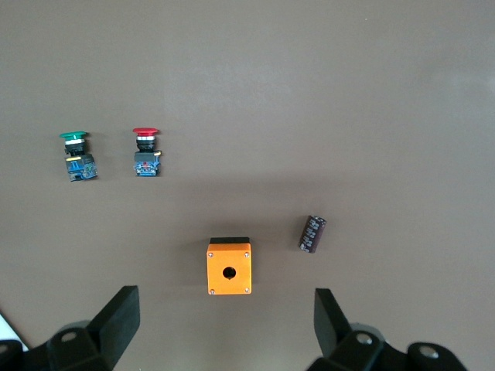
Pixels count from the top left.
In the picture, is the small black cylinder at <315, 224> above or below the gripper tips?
above

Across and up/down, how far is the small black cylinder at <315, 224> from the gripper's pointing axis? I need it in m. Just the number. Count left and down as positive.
(-0.129, 0.048)

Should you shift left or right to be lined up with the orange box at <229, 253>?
left

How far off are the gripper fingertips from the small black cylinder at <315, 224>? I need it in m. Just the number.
0.381

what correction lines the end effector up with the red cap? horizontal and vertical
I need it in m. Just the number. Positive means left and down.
(0.155, -0.110)

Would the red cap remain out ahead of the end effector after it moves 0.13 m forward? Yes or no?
yes

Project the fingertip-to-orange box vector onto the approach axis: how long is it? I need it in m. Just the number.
0.316

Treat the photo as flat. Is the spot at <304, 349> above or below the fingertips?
below

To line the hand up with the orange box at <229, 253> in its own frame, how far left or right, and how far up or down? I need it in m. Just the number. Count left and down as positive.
(0.019, 0.086)

